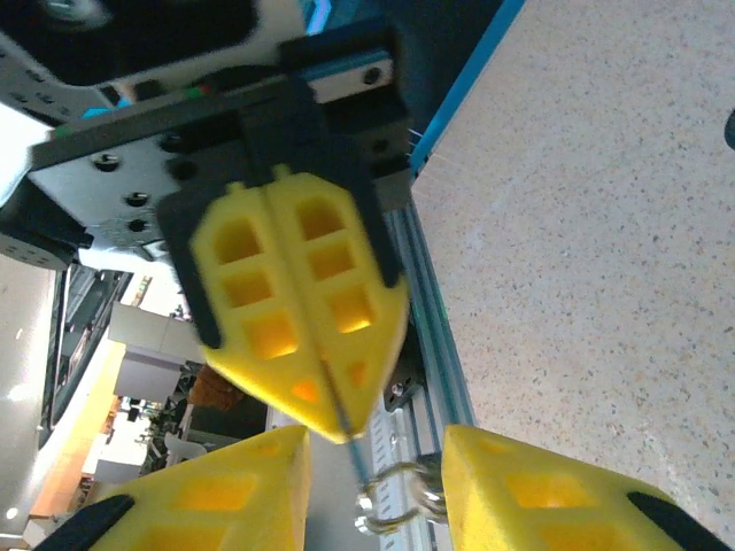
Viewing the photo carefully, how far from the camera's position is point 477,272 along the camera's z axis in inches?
17.36

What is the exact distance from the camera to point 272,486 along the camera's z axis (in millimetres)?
66

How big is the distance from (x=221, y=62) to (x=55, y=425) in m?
5.289

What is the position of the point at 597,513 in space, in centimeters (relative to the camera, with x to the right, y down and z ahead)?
(3.0, 3.1, 5.8)

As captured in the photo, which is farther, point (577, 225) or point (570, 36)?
point (570, 36)

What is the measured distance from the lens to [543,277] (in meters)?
0.355

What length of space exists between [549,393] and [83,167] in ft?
0.991

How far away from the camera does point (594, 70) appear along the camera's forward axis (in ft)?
1.242

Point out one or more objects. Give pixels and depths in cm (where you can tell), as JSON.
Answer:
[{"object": "ring", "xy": [396, 505]}, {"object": "aluminium frame rail", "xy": [431, 344], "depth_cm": 47.5}]

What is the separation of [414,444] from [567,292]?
21.7 centimetres

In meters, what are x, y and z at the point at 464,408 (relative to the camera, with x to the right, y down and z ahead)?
(0.083, 0.112, 0.392)

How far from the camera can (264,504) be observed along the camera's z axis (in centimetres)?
6.1

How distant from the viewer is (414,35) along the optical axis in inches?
24.95

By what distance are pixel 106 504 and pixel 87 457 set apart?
5276 mm

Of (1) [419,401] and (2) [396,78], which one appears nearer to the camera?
(2) [396,78]

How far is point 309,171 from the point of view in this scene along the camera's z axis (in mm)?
108

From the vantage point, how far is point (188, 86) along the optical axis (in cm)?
12.0

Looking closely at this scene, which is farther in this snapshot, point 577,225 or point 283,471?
point 577,225
